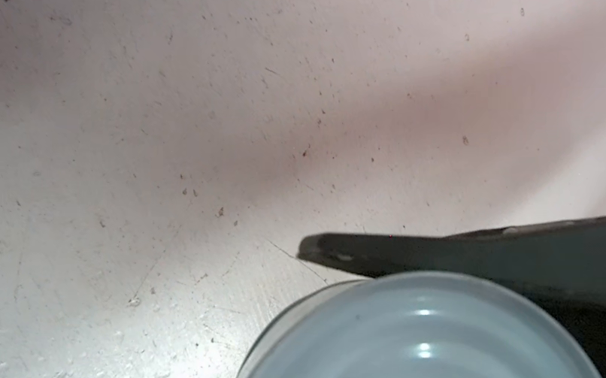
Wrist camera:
Q: Camera-to-point (217, 309) range? Tell me briefly.
A: I'd estimate 26.0cm.
Q: distance point (525, 122) and point (536, 206)
Tell me briefly.
A: My estimate is 7.0cm.
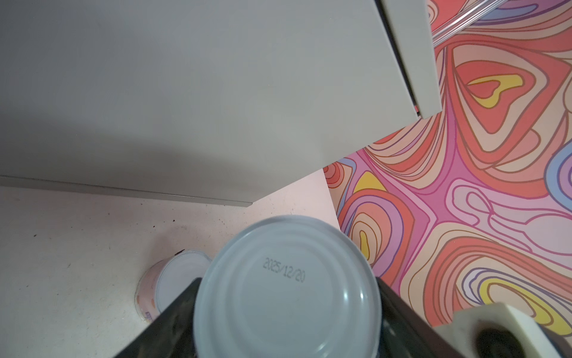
Q: Camera-to-point (317, 45) range? Tell me briefly.
A: I'd estimate 12.8cm.
Q: distance point (447, 63) and point (460, 43)
Tell me briefly.
A: My estimate is 5.8cm.
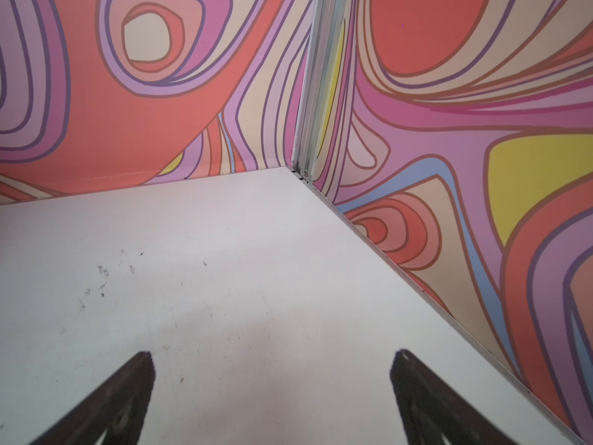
Q: Camera-to-point (430, 427) range? Tell me briefly.
A: I'd estimate 8.2cm.
Q: distance point (38, 117) and point (531, 284)
Tell me briefly.
A: My estimate is 58.3cm.
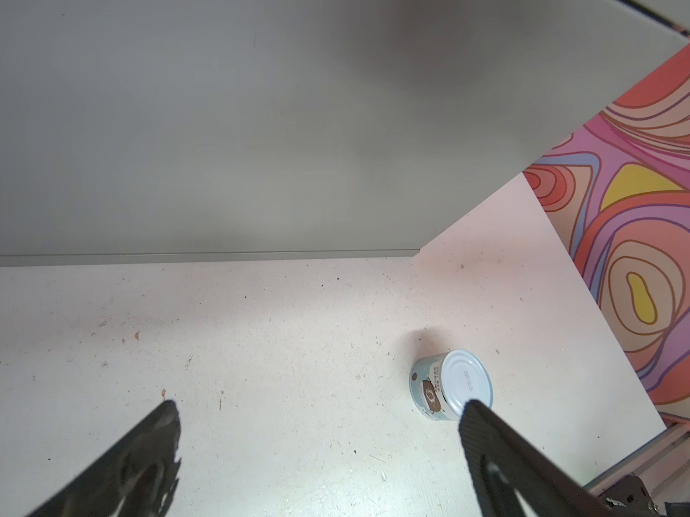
Q: Camera-to-point (203, 383) range? Tell me briefly.
A: I'd estimate 29.7cm.
Q: distance point (543, 329) and point (252, 24)
Tell me briefly.
A: My estimate is 60.5cm.
